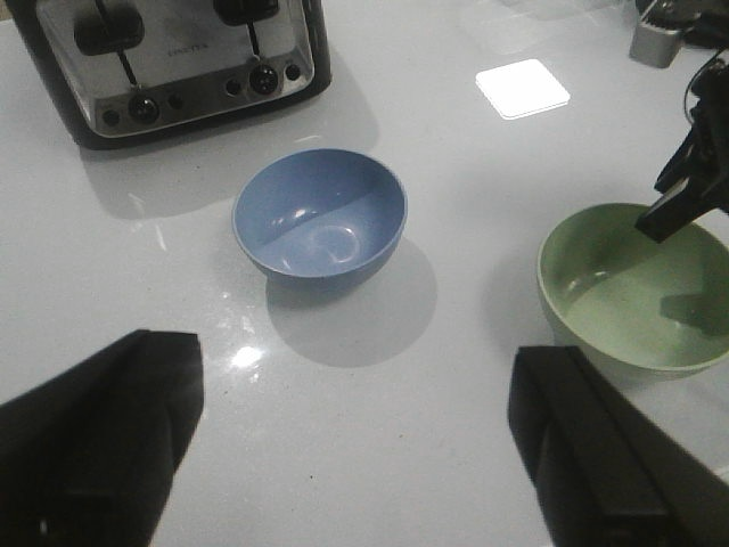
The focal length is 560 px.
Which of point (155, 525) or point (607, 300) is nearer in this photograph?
point (155, 525)

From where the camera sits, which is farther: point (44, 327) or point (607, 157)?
point (607, 157)

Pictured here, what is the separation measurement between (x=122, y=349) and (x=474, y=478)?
30.3 centimetres

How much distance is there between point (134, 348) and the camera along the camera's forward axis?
100 mm

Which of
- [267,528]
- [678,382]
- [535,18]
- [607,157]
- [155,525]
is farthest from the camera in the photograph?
[535,18]

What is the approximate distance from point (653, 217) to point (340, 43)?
429mm

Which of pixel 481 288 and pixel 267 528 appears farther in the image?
pixel 481 288

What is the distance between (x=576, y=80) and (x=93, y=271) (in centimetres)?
51.1

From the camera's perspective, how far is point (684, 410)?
0.369 m

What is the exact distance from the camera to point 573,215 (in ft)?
1.307

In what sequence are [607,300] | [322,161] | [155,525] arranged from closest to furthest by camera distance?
[155,525] → [607,300] → [322,161]

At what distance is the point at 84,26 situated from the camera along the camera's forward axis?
0.462m

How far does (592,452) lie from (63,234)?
518 mm

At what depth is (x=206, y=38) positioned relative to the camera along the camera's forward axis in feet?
1.661

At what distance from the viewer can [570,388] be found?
0.093m

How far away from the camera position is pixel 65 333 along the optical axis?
0.434m

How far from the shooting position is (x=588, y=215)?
40.4 centimetres

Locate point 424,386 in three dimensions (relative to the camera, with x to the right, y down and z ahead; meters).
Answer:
(0.041, 0.097, 0.390)

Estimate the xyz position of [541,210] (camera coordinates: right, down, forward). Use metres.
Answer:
(0.153, -0.033, 0.486)

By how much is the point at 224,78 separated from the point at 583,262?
0.364m

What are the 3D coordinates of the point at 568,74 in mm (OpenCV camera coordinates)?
(220, -187, 608)

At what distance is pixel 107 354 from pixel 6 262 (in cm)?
46.9

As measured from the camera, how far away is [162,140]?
573 mm
